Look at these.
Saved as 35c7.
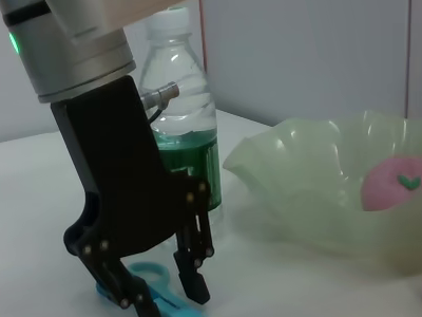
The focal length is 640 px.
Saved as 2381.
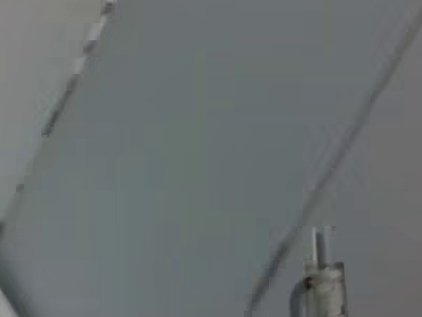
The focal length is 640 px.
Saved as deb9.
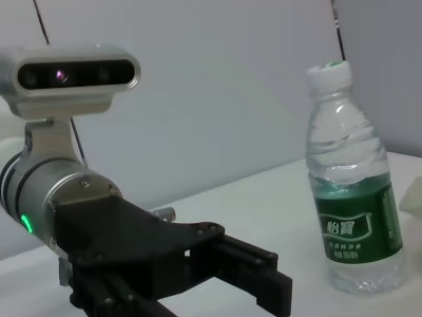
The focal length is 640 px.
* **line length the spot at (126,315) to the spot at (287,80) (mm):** 685
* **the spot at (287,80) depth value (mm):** 929
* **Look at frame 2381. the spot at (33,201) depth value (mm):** 707
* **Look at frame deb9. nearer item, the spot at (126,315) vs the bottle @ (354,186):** spot at (126,315)
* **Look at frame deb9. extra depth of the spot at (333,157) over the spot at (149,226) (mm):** 132
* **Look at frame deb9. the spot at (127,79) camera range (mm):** 400
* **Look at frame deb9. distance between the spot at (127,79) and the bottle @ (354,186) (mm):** 190
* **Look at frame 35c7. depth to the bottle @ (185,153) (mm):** 462
